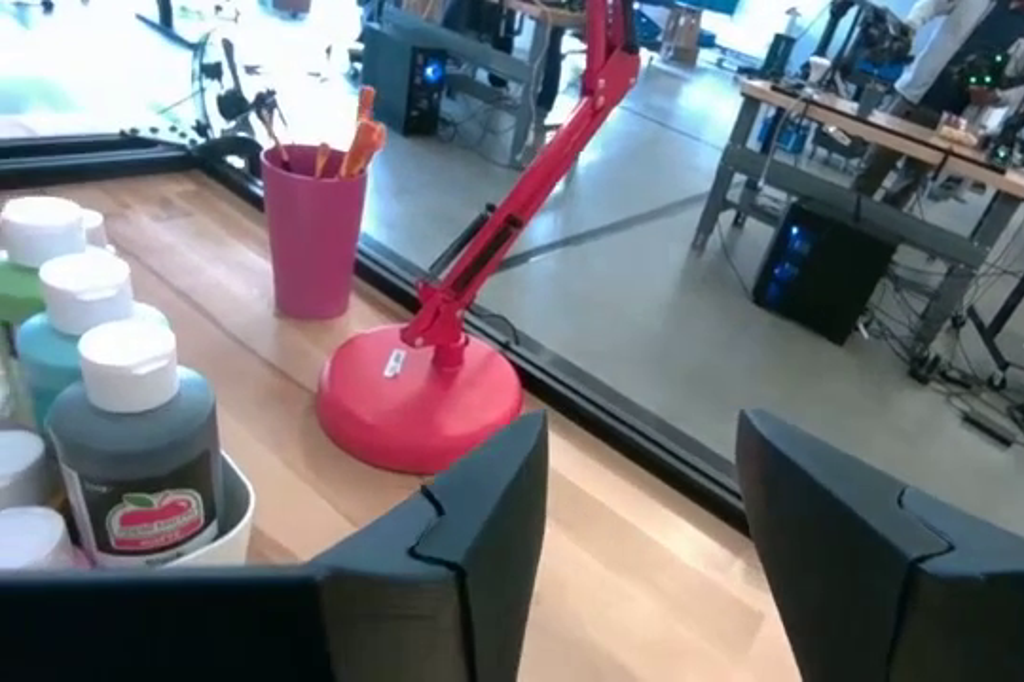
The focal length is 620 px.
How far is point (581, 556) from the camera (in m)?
0.390
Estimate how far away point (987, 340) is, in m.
2.734
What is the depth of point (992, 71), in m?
2.679
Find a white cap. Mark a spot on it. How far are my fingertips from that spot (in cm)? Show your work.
Where the fingertips would meet: at (658, 440), depth ≈ 10.9 cm
White cap: at (128, 349), depth ≈ 20.8 cm
Forward = object depth - fingertip depth = 20.8 - 10.9 = 9.9 cm
Right of the fingertips ≈ -17.0 cm
Down from the fingertips ≈ -1.3 cm
Distance = sqrt(forward^2 + right^2 + down^2) = sqrt(9.9^2 + (-17.0)^2 + (-1.3)^2) = 19.7 cm
